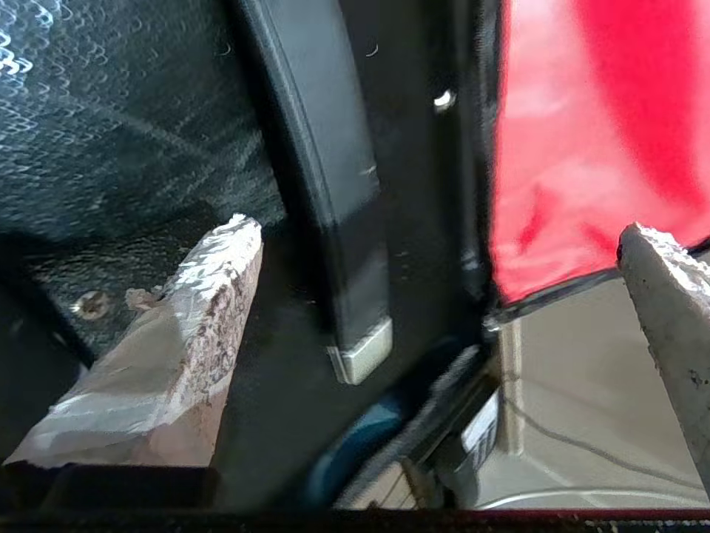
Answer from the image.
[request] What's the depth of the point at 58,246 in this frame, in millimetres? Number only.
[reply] 130
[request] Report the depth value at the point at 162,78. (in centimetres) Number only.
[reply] 13.0
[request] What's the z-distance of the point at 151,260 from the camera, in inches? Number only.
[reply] 5.8
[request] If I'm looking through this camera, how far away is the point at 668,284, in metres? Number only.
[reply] 0.092
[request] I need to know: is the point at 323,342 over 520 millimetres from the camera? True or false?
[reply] False
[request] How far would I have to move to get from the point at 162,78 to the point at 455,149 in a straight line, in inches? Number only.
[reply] 5.5
